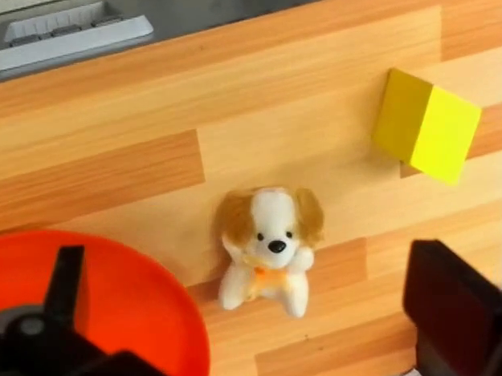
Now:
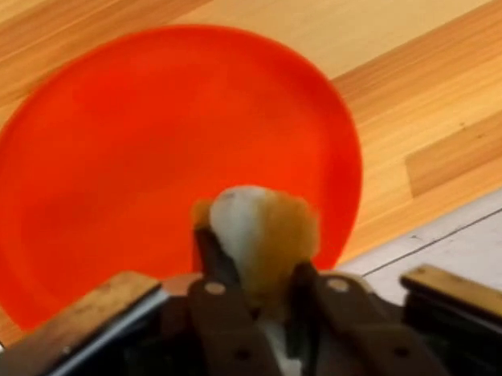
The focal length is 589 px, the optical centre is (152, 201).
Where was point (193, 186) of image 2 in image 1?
hidden
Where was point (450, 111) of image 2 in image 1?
[297, 324]
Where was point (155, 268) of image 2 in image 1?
out of view
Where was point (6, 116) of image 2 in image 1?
out of view
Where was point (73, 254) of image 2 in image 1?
out of view
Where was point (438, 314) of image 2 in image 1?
on the gripper
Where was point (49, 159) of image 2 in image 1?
out of view
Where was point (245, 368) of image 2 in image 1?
on the gripper
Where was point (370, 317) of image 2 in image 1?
on the gripper
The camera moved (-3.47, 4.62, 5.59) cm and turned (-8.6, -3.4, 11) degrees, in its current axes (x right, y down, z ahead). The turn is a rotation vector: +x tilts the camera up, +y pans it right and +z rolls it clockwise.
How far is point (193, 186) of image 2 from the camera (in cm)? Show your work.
Match in image 1: hidden, so can't triangulate
Estimated depth ≈ 28.3 cm
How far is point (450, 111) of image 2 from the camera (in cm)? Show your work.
Match in image 1: (297, 324)
Lens distortion: small
With the camera's turn undone = (297, 324) rotated by (8.6, 3.4, -11) degrees = (344, 203)
Parallax in x = 344 − 450 = -106 px
Pixels from centre = 344 − 152 = 192 px
Depth = (focal length × move right − pixels from centre × move ahead) ÷ parallax = (589 × (-3.47) − 192 × 5.59) ÷ (-106) = (-2043.83 − 1073.28) ÷ (-106) = -3117.11 ÷ (-106) = 29.4 cm
